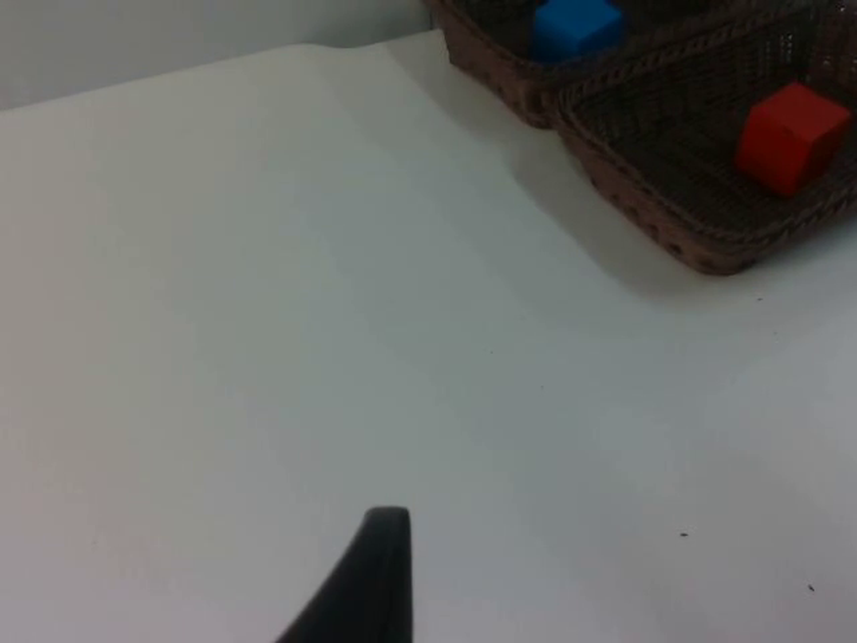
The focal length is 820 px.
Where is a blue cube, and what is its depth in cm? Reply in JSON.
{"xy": [576, 24], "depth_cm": 63.2}
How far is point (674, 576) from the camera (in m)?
0.414
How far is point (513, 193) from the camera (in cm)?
61.1
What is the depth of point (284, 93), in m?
0.704
